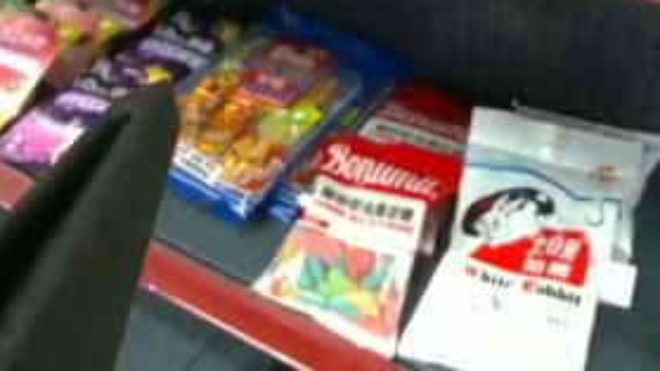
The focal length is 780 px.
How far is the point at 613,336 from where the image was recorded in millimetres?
575

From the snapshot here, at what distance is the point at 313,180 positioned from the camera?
69.8 centimetres

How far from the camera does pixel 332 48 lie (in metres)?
0.781

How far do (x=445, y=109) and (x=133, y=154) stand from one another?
65.1 centimetres

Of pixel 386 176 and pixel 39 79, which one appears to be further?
pixel 39 79

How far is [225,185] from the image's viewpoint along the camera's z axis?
2.233 feet

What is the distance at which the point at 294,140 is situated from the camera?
0.711 m

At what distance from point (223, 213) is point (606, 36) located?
361 mm

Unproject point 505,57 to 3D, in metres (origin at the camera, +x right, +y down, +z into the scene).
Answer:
(0.164, -0.118, 0.706)

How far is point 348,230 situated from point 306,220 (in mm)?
36

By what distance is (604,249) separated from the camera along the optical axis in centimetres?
57.7

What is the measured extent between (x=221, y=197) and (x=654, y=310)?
14.35 inches

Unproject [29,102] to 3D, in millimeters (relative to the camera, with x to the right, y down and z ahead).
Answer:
(-299, -84, 814)

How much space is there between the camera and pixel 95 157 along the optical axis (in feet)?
0.351

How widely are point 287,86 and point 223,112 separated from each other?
0.065 meters

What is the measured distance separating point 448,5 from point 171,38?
1.029 feet

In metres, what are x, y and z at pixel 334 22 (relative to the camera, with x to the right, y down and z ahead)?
(0.007, -0.169, 0.804)

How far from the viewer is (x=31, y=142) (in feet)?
2.520

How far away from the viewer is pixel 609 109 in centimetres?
67.8
